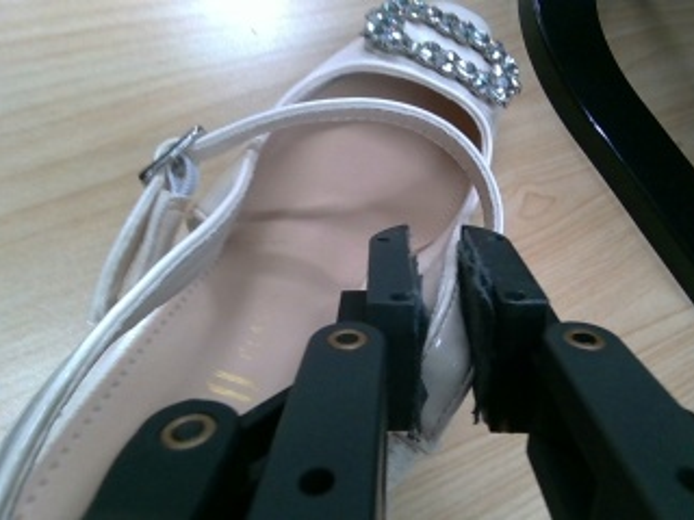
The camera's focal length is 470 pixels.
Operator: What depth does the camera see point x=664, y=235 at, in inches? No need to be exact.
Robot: ~8in
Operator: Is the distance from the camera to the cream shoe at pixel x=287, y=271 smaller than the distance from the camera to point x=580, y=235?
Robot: yes
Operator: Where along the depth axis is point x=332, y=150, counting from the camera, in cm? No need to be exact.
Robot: ~17cm
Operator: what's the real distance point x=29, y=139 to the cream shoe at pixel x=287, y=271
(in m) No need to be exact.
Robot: ~0.10m
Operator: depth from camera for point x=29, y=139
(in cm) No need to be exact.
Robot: ~16cm
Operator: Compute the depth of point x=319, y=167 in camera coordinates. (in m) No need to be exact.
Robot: ~0.17m
